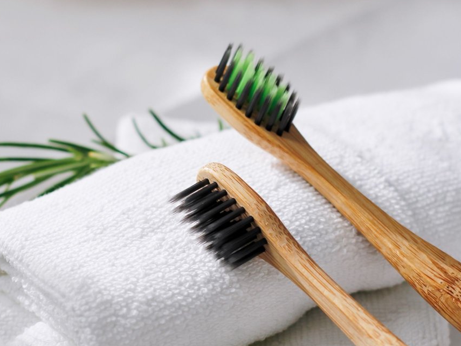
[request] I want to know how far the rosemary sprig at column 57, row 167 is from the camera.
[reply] Roughly 0.320 meters.
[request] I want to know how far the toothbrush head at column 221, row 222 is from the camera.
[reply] Roughly 0.241 meters.
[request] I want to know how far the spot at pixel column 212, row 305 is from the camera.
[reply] Roughly 0.237 meters.
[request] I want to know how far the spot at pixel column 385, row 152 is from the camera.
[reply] Roughly 0.278 meters.
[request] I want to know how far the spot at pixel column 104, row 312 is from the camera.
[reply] Roughly 0.227 meters.
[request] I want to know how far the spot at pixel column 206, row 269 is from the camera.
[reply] Roughly 0.239 meters.
